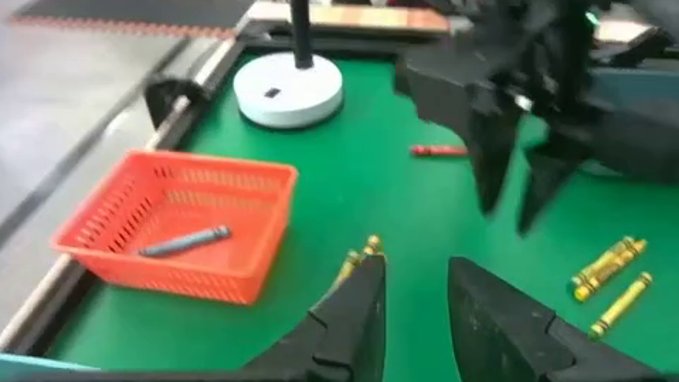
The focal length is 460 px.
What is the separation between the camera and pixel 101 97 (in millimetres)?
2175

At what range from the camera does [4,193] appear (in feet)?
5.72

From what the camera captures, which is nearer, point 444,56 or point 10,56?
point 444,56

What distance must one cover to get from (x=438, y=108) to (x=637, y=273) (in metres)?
0.26

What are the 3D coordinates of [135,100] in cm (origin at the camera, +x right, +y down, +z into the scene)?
(-91.0, -40.7, 213.7)

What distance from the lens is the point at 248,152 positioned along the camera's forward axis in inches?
19.40

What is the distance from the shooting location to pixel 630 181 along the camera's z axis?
0.43m

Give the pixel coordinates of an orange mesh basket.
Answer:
[132,243]

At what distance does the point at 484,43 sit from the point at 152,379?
0.22m

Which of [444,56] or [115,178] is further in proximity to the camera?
[115,178]

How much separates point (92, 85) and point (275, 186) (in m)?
2.21

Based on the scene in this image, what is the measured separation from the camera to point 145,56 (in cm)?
242.9

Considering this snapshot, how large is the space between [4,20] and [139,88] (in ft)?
4.21

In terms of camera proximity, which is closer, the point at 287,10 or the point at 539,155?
the point at 539,155

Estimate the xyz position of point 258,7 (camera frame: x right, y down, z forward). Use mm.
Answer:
(-129, -296, 758)

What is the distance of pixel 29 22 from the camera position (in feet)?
9.13

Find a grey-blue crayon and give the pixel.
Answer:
(184, 240)

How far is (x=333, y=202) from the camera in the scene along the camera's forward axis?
0.43 meters

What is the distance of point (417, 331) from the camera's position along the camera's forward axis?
0.33 m
